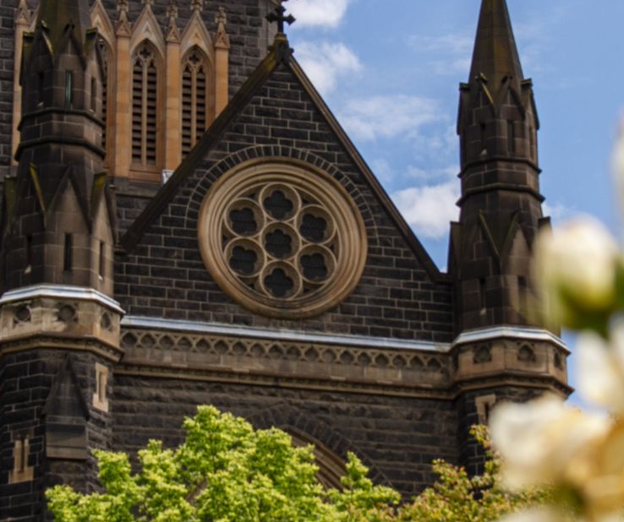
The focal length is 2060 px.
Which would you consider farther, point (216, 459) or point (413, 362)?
point (413, 362)

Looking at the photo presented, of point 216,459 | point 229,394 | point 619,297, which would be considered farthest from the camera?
point 229,394

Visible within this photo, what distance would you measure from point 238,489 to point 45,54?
944cm

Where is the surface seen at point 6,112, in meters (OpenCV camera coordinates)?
(-6.98, -3.39, 47.07)

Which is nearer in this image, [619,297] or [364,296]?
[619,297]

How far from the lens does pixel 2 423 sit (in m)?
30.3

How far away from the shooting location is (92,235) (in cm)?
3113

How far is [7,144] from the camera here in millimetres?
46694

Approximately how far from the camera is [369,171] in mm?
34176

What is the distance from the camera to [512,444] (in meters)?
3.06

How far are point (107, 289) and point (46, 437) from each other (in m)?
2.85

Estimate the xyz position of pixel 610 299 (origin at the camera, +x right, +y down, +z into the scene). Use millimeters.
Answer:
(412, 53, 2832)

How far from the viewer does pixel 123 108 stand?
47657 millimetres

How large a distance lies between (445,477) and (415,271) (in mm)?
8030

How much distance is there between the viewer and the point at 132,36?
1896 inches

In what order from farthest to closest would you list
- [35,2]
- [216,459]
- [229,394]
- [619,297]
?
[35,2], [229,394], [216,459], [619,297]

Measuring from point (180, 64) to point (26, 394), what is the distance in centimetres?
1945

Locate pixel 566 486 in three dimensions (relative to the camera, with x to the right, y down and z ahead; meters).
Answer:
(0.38, 0.34, 3.04)

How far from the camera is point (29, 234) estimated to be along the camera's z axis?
31.1 metres

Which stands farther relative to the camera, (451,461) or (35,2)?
(35,2)

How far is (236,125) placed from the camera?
111ft

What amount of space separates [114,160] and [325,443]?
16.5 metres

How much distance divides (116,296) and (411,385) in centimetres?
488
